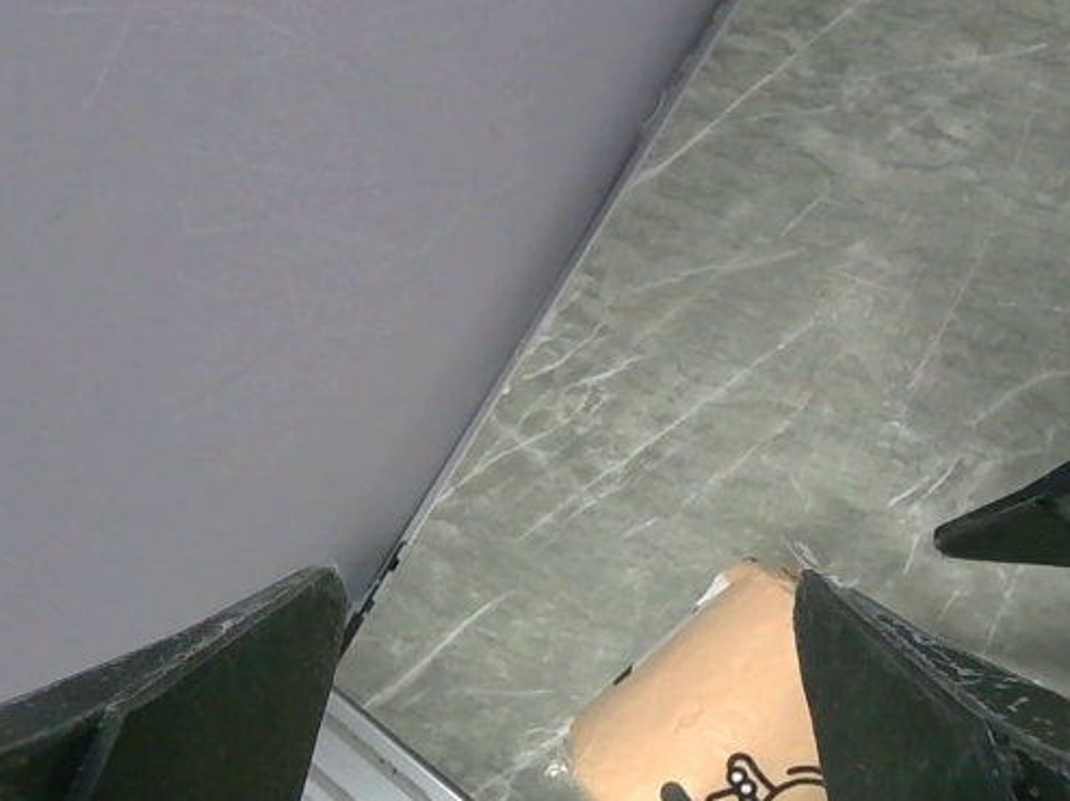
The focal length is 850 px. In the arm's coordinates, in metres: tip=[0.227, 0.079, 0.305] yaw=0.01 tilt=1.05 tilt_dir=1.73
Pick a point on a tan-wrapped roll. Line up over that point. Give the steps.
Tan-wrapped roll: at (696, 758)
Spot straight below the gripper: (734, 610)
Offset right in the image ~ -0.015 m
Offset up in the image ~ -0.057 m
Image right, in the arm's axes = (cos(yaw), sin(yaw)) = (cos(0.01), sin(0.01)) = (1.000, 0.010)
Image up, in the arm's axes = (-sin(yaw), cos(yaw)) = (-0.010, 1.000)
Move = offset right * image right + offset up * image up = -0.015 * (1.000, 0.010) + (-0.057) * (-0.010, 1.000) = (-0.014, -0.057) m
Target = tip + move = (0.227, 0.079) + (-0.014, -0.057) = (0.213, 0.022) m
Length of the move = sqrt((-0.014)**2 + (-0.057)**2) = 0.059 m
Already lined up (within 0.02 m)? 0.059 >= 0.02, so no
